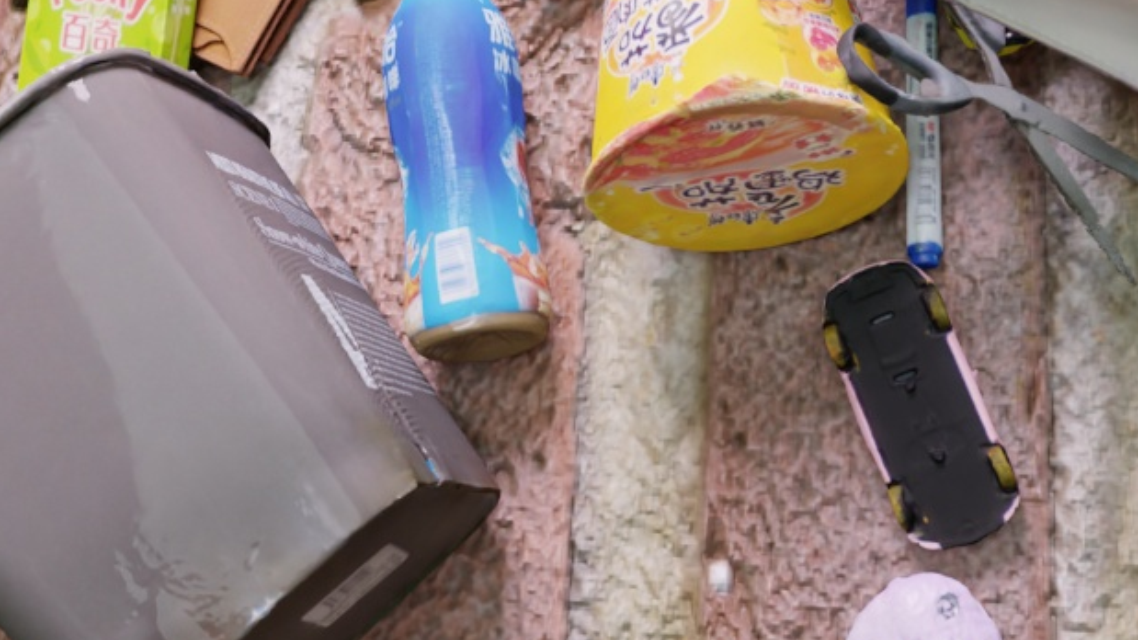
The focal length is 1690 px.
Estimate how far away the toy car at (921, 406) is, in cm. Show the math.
Endpoints: (863, 267), (974, 542)
Real size ≈ 12.5 cm
Size in pixels = √((974 - 863)² + (542 - 267)²) = 297 px
Distance = focal length × real size / size in pixels = 1690 × 12.5 / 297 = 71.1 cm
